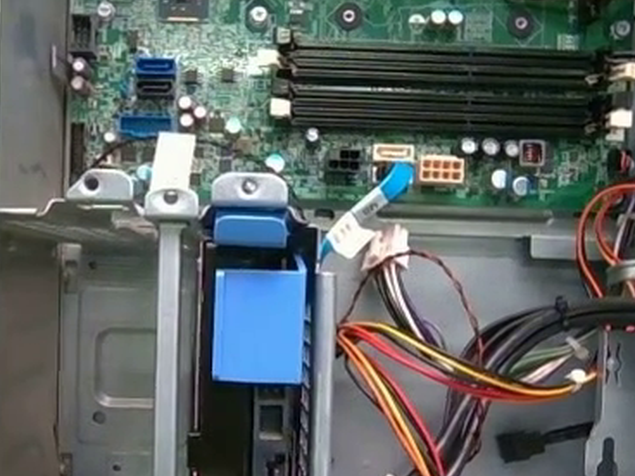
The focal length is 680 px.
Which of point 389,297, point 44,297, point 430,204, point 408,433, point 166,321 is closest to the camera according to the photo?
point 166,321

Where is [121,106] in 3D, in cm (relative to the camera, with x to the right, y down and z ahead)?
(-8.4, -5.7, 29.0)

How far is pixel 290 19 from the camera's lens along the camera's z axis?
302 mm

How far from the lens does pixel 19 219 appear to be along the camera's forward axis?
0.547 feet

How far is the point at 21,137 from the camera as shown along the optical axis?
0.778ft

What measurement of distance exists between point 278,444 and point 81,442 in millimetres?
172

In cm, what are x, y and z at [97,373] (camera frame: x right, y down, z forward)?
(-10.0, 6.1, 29.8)

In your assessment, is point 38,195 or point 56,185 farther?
point 56,185

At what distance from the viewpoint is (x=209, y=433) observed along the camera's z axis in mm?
157

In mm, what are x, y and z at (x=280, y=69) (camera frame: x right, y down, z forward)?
(-16, -70, 291)

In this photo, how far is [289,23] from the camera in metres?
0.303

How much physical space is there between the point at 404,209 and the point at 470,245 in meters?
0.035

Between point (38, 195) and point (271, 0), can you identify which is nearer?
point (38, 195)

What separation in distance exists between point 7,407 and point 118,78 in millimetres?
148

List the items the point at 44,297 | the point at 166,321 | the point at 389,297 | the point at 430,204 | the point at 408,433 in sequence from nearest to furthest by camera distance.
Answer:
the point at 166,321, the point at 408,433, the point at 44,297, the point at 389,297, the point at 430,204

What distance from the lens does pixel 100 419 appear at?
0.973ft

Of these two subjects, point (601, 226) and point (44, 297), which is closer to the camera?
point (44, 297)

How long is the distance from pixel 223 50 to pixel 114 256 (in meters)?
0.102

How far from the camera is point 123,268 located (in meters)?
0.302

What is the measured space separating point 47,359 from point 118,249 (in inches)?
2.22

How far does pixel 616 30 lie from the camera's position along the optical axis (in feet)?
1.042

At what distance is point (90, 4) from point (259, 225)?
0.628ft

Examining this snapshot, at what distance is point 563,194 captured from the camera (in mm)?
313
